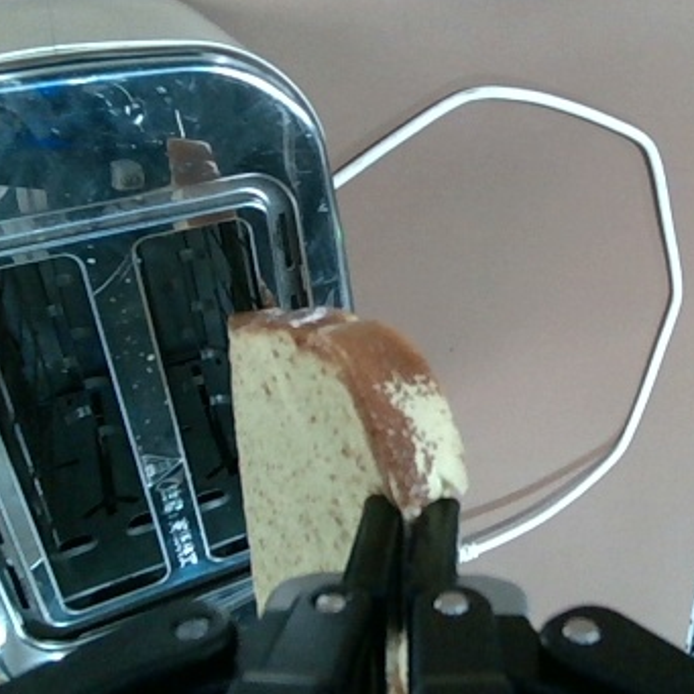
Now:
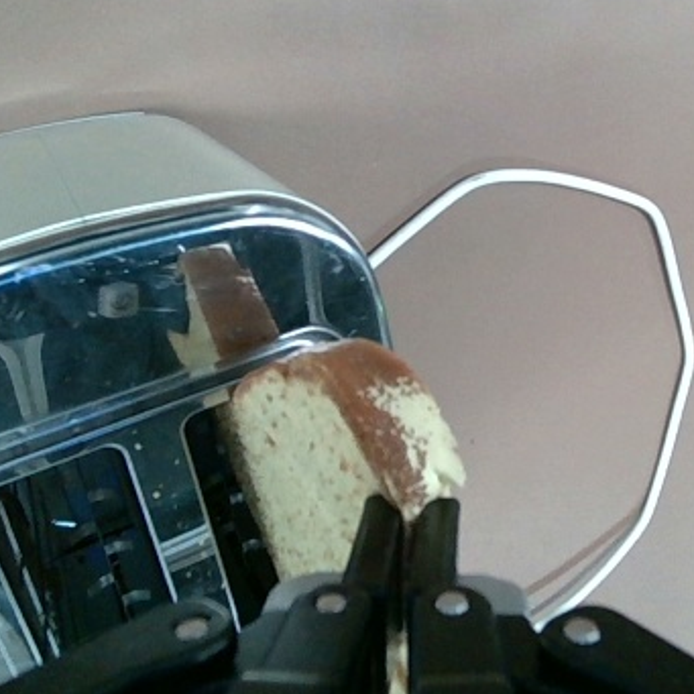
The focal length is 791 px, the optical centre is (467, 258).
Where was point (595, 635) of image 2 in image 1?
on the gripper
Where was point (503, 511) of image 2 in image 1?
[479, 422]
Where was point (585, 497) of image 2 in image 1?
[561, 420]
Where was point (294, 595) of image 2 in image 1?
on the gripper
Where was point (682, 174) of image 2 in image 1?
[682, 111]
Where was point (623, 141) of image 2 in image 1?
[623, 72]
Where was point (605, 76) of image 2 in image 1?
[608, 4]
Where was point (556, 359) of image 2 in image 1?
[541, 280]
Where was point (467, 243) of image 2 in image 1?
[457, 155]
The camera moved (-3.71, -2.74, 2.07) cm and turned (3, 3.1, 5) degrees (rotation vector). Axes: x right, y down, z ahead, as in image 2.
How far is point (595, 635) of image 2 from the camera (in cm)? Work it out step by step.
In image 1: it moves with the camera, so can't triangulate
Estimated depth ≈ 10.6 cm
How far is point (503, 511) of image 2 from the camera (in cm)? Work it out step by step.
In image 1: (479, 422)
Lens distortion: small
Corrected for the turn = (479, 422) rotated by (-3, -3.1, -5) degrees = (452, 466)
Parallax in x = 452 - 503 = -51 px
Pixels from centre = 452 - 467 = -15 px
Depth = (focal length × move right - pixels from centre × move ahead) / parallax = (791 × (-3.71) - (-15) × 2.07) / (-51) = (-2934.61 - (-31.05)) / (-51) = -2903.56 / (-51) = 56.9 cm
